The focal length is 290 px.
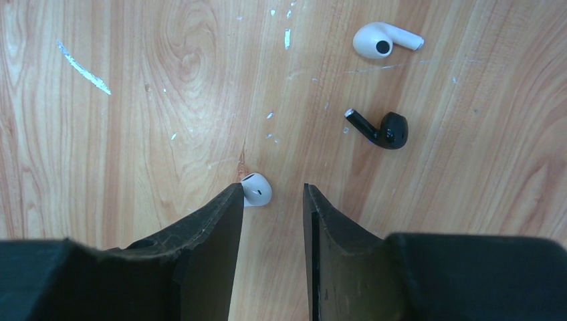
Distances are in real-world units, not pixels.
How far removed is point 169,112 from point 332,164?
0.303ft

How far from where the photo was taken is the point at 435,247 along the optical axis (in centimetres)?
3.3

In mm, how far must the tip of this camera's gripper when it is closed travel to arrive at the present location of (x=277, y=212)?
24

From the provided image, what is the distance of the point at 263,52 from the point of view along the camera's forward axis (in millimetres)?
140

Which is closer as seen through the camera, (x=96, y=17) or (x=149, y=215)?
(x=96, y=17)

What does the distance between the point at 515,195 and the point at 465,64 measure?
0.080 meters

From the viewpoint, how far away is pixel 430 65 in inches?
5.39

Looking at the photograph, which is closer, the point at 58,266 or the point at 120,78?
the point at 58,266

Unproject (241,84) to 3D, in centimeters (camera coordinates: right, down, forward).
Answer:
(-2.0, -3.8, 14.6)

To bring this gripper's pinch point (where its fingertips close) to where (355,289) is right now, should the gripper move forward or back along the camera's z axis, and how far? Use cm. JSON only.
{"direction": "back", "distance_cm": 9.8}

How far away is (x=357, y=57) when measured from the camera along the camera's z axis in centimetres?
13.8

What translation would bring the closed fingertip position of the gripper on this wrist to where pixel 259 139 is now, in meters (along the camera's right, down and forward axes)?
(-0.006, -0.028, 0.005)

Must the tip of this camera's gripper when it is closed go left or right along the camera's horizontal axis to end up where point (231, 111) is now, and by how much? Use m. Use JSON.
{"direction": "left", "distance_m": 0.020}

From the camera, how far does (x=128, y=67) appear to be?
147 mm

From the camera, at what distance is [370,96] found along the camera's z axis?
5.65 inches

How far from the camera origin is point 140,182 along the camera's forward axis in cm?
16.8

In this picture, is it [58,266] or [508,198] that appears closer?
[58,266]

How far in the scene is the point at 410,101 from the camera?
0.469 feet

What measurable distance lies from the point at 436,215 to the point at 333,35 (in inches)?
4.51

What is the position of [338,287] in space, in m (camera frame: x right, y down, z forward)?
(0.011, 0.024, 0.052)

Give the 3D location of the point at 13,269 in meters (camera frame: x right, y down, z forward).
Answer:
(-0.030, 0.013, 0.032)

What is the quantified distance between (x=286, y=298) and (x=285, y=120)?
0.120 meters

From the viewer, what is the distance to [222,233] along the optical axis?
10.4cm

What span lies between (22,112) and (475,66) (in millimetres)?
239

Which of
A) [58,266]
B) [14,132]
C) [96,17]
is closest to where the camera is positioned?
[58,266]

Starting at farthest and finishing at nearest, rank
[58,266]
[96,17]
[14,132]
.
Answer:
[14,132] > [96,17] > [58,266]
